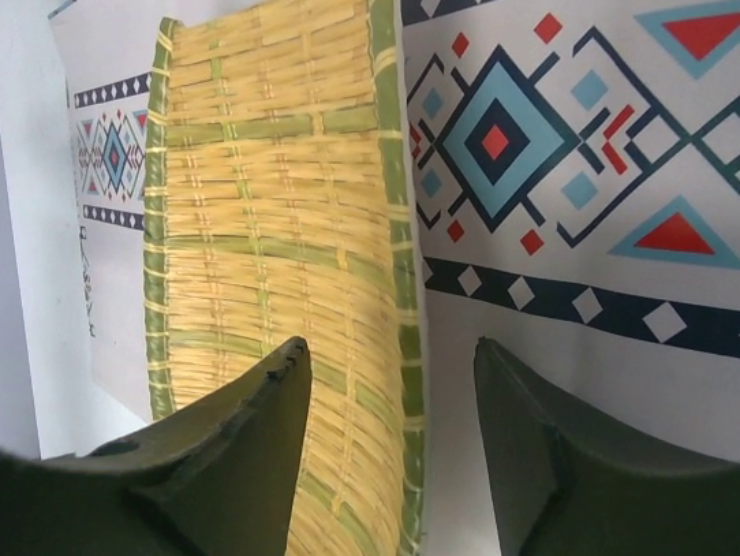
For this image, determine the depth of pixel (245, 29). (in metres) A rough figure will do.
Pixel (245, 29) sits about 0.18 m away.
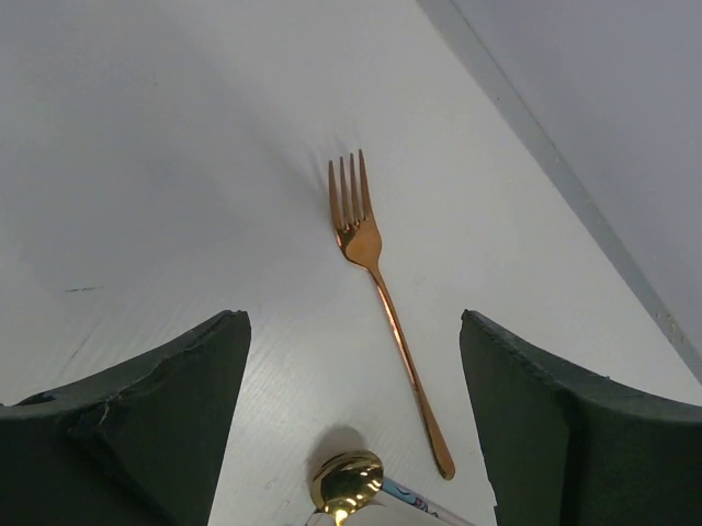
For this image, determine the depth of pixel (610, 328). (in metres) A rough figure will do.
Pixel (610, 328) sits about 0.34 m away.
